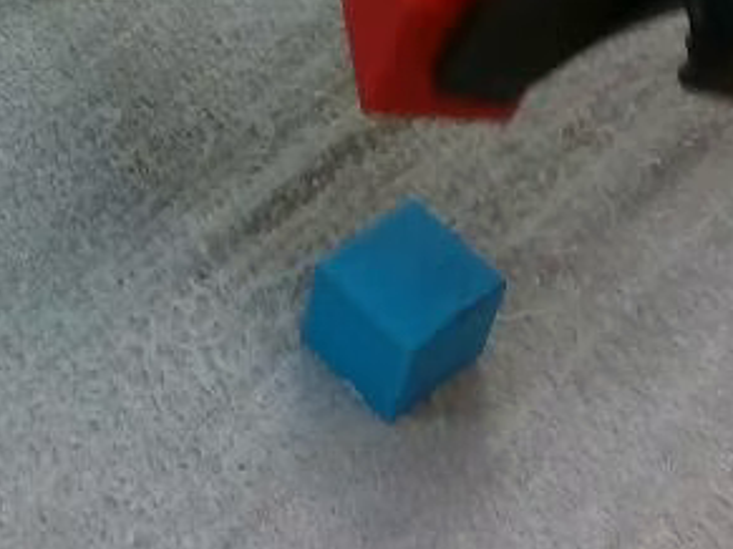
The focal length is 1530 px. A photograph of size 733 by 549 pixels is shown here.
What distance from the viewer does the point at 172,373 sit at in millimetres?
475

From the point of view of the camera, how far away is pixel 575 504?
0.47 meters

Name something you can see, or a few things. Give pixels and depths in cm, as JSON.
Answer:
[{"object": "red cube", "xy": [424, 8], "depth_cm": 35.6}, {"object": "blue cube", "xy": [404, 308], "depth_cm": 45.0}]

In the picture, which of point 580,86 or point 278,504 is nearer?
point 278,504

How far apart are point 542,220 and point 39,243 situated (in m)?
0.17

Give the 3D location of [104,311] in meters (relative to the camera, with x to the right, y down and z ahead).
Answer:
(-0.083, 0.012, 0.484)

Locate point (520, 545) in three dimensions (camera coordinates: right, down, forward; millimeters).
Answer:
(45, 79, 460)

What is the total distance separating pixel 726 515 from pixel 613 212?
114 millimetres

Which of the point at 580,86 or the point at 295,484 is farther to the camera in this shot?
the point at 580,86

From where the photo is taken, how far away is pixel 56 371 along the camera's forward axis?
18.46 inches

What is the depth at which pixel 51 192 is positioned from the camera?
0.51 metres

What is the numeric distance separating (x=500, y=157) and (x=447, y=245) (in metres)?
0.09

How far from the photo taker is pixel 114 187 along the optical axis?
512 mm

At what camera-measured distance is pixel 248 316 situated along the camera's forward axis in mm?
491

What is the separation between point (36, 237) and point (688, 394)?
215 millimetres

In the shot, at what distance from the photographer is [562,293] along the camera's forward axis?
515 millimetres

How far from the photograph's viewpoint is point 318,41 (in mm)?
566

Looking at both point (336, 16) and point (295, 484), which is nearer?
point (295, 484)
